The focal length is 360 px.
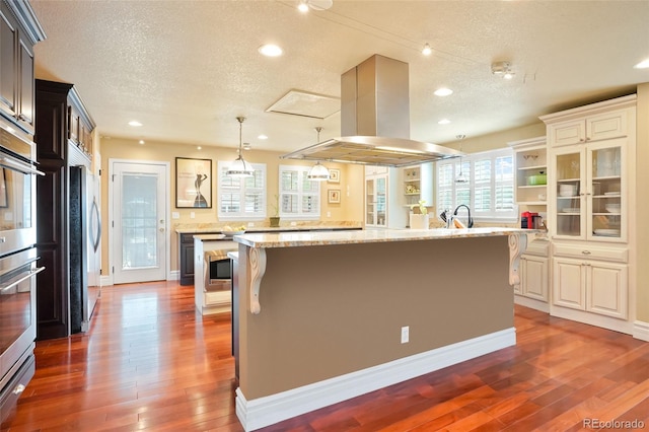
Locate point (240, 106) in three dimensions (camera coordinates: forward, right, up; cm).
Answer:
(416, -98, 128)

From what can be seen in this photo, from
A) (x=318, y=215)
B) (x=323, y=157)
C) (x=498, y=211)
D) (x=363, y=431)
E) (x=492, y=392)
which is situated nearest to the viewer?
(x=363, y=431)

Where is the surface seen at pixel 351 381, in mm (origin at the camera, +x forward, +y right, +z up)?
(2447, 185, -1142)

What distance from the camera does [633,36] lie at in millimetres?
2484

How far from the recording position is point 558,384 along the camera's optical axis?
2.58m

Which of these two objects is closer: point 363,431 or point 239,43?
point 363,431

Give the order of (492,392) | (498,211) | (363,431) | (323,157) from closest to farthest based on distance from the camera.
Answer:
1. (363,431)
2. (492,392)
3. (323,157)
4. (498,211)

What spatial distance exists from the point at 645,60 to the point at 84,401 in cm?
492

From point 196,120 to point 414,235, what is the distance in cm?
358

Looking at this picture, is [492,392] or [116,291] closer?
[492,392]

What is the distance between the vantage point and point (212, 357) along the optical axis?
3.06 meters

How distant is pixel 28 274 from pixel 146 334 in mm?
1499

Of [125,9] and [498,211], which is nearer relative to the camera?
[125,9]

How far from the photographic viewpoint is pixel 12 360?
220 centimetres

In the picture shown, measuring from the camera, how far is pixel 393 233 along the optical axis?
8.95ft

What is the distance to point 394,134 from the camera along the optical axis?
285 cm

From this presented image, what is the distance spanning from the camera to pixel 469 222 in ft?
18.1

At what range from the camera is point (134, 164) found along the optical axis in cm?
620

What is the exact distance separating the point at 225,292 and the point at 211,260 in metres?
0.44

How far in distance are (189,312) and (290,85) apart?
2.95 meters

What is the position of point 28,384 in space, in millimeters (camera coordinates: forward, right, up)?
(2539, -2113, -1207)

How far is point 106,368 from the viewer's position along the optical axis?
9.31ft

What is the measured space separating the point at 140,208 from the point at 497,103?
5798mm
